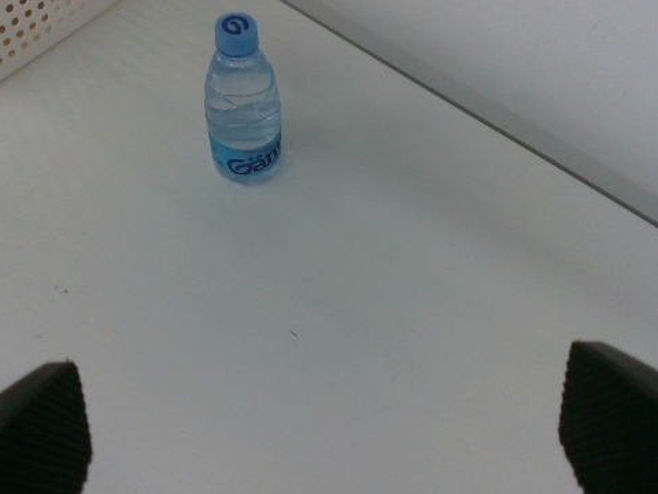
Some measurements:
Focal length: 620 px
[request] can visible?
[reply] Nope.
